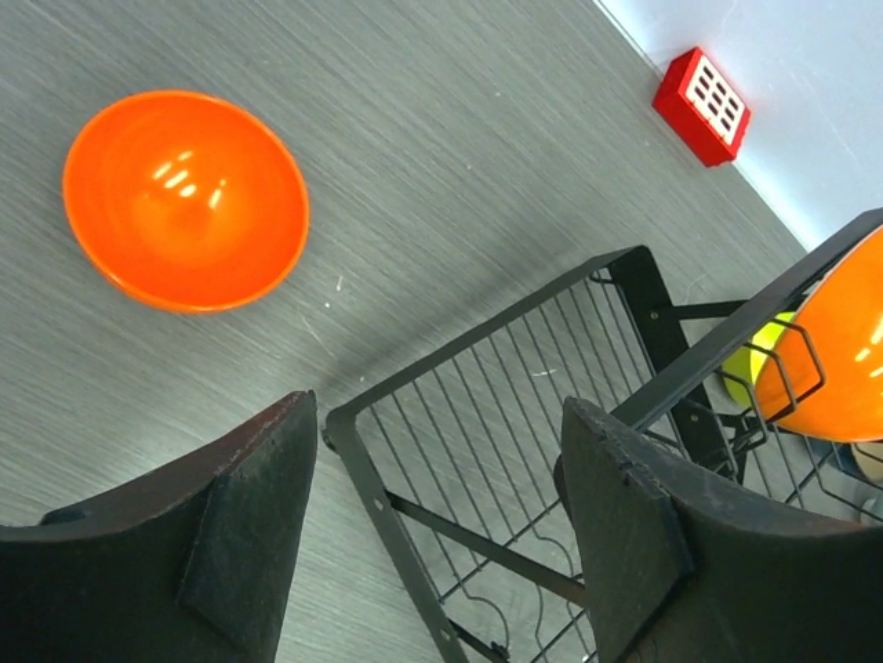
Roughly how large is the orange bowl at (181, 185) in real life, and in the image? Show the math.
Physical size: about 11.2 cm
Edge pixels: (185, 91), (185, 311)
Apparent size = 311 - 91 = 220 px
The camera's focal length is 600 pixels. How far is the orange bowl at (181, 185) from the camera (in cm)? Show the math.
Depth = focal length * physical size / apparent size = 600 * 11.2 / 220 = 30.5 cm
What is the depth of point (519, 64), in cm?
50.1
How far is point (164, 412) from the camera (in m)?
0.350
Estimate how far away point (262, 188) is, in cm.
34.0
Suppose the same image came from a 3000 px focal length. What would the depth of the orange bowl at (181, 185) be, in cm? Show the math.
Depth = focal length * physical size / apparent size = 3000 * 11.2 / 220 = 152.7 cm
